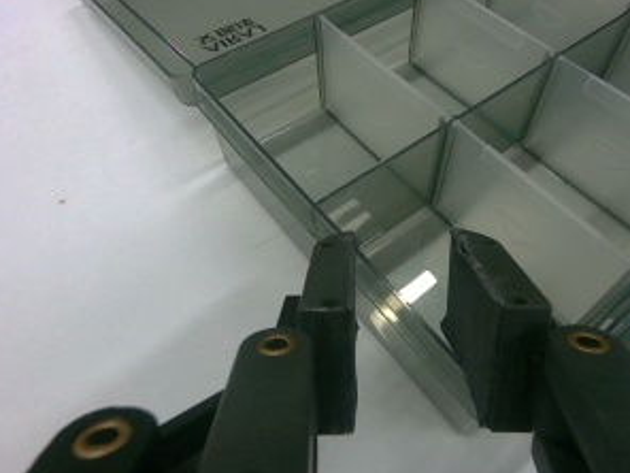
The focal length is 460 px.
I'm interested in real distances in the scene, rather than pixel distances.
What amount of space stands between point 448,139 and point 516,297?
6.9cm

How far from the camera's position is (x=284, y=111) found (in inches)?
7.46

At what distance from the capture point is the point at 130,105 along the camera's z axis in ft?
0.658

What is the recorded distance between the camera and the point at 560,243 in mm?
104

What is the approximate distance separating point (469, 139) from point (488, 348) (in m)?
0.065

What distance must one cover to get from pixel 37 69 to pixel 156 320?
0.141 meters

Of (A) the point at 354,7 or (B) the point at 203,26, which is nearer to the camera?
(A) the point at 354,7

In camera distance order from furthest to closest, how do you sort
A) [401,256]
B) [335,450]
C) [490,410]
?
[401,256] > [335,450] > [490,410]

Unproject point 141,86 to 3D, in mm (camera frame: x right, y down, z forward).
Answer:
(-74, -64, 207)

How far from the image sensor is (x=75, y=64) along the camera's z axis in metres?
0.217

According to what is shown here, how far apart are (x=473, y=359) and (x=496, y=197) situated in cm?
5.7

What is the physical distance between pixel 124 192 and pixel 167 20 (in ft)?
0.338

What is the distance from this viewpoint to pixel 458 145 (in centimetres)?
12.8

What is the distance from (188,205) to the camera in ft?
0.558

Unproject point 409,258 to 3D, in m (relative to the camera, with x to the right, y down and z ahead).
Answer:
(0.031, 0.007, 0.149)

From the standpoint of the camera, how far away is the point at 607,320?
0.084 metres

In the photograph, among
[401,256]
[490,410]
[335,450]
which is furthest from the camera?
[401,256]

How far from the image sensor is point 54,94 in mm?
207

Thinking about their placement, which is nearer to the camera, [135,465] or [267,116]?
[135,465]

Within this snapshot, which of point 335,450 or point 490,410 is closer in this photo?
point 490,410

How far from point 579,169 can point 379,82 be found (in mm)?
79

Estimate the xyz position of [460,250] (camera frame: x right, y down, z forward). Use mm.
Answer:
(29, 3, 90)

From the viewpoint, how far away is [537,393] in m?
0.069
